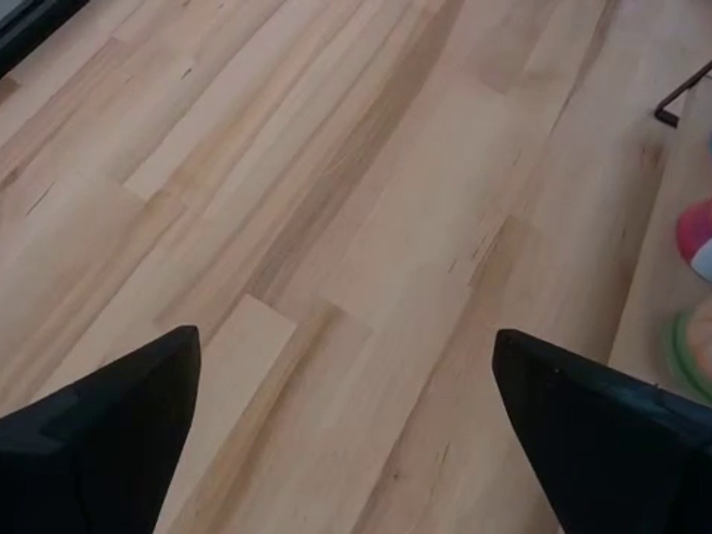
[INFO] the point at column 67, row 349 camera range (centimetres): 29.1
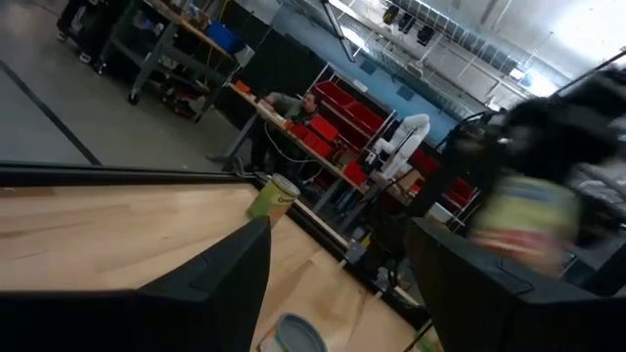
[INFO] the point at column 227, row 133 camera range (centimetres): 489.6
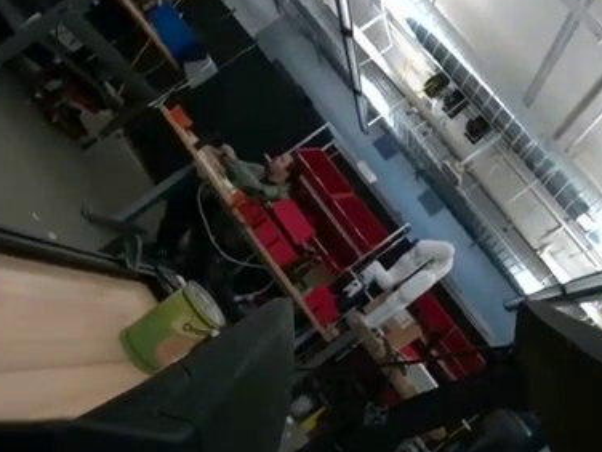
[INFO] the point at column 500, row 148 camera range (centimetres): 445.5
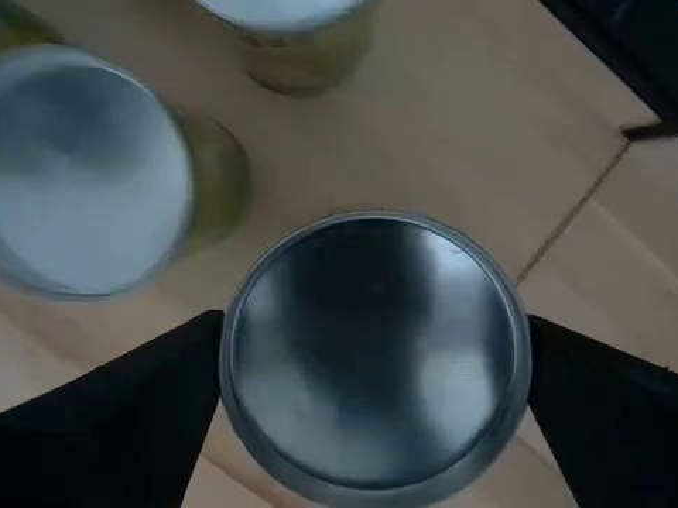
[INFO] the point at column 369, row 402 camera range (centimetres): 9.2
